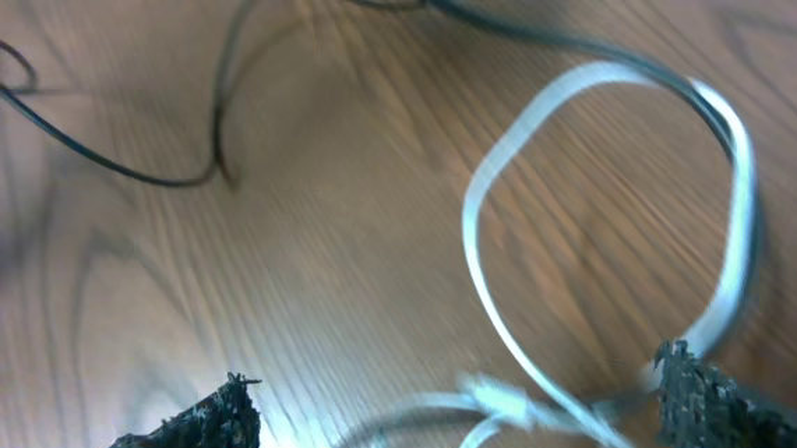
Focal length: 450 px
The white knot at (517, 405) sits 16 cm from the gripper's fingertips.
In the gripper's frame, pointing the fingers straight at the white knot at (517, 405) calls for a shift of 4 cm to the right and 10 cm down.
